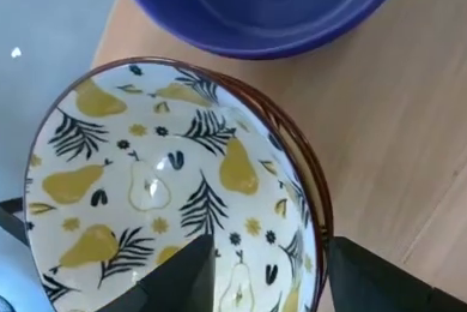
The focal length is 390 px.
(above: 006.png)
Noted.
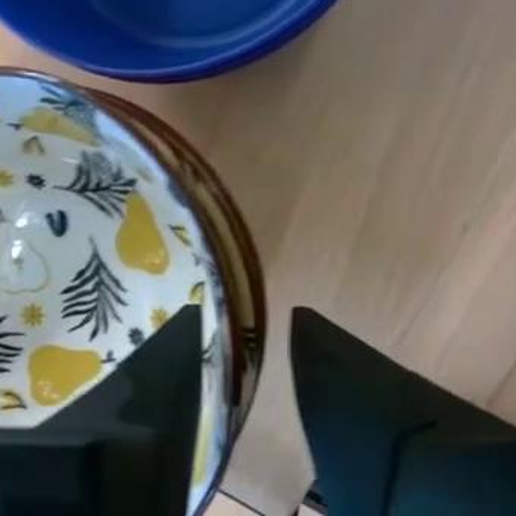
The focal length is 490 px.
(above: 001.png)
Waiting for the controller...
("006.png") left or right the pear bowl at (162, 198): left
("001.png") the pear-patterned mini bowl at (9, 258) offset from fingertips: left by 7.1 centimeters, then up by 0.1 centimeters, then forward by 4.1 centimeters
